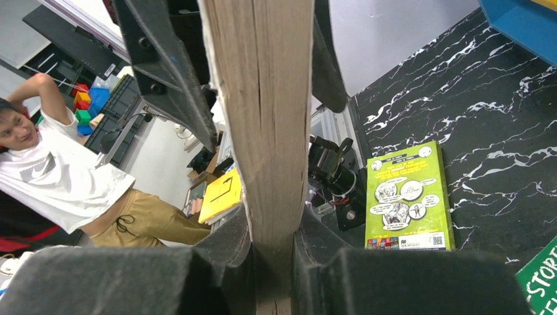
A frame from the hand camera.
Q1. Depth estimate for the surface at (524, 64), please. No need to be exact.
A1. As far as I can tell, the surface at (524, 64) is 47 centimetres from the camera.

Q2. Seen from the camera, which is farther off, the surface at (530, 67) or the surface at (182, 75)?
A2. Out of the surface at (530, 67) and the surface at (182, 75), the one further from the camera is the surface at (530, 67).

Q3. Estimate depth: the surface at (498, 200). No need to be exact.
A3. Looking through the camera, the surface at (498, 200) is about 40 centimetres away.

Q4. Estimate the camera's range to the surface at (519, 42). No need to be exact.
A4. The distance between the camera and the surface at (519, 42) comes out to 48 centimetres.

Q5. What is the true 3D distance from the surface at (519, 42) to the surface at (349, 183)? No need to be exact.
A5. The straight-line distance between the surface at (519, 42) and the surface at (349, 183) is 38 centimetres.

